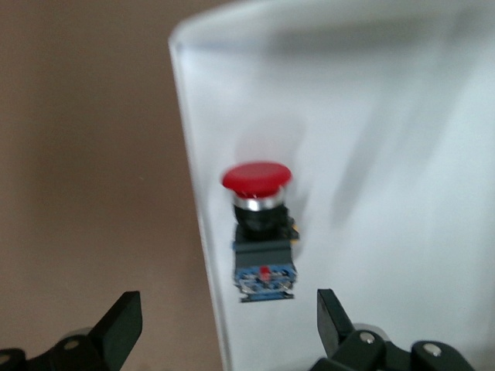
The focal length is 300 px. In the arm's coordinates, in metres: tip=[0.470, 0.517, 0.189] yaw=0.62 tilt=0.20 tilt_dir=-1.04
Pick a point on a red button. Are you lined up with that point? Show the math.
Red button: at (259, 232)
Where the gripper would land: (237, 220)
Offset right in the picture ≈ 0.019 m
Offset up in the picture ≈ -0.008 m
Picture right, in the arm's axes = (cos(yaw), sin(yaw)) = (cos(0.62), sin(0.62)) = (0.814, 0.581)
Picture up, in the arm's axes = (-sin(yaw), cos(yaw)) = (-0.581, 0.814)
Move = offset right × picture right + offset up × picture up = 0.019 × (0.814, 0.581) + (-0.008) × (-0.581, 0.814) = (0.020, 0.005) m
Target = tip + move = (0.470, 0.517) + (0.020, 0.005) = (0.490, 0.522) m
Length of the move = √(0.020² + 0.005²) = 0.021 m
Lined up (within 0.02 m)? 0.021 ≥ 0.02, so no
